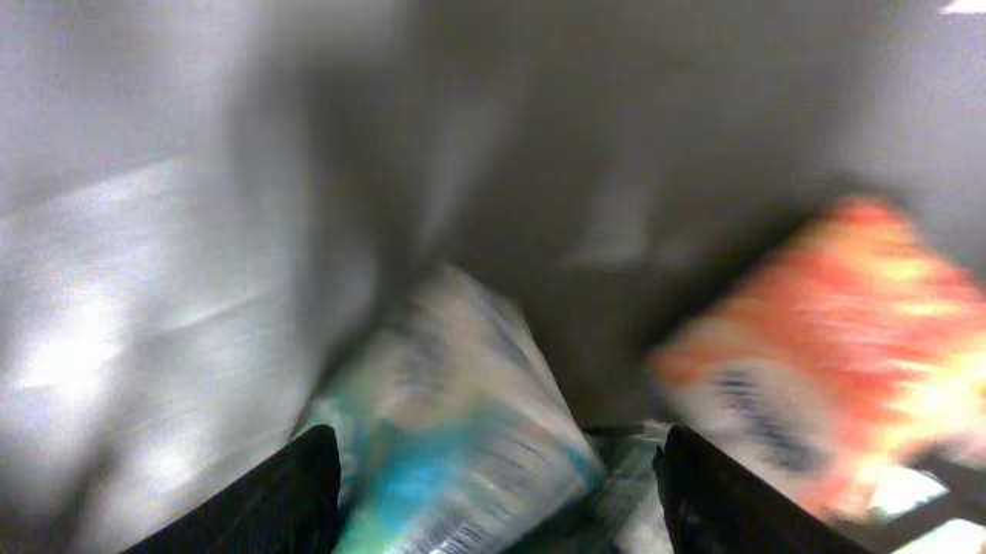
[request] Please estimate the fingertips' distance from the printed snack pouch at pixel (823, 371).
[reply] Approximately 8.5 cm
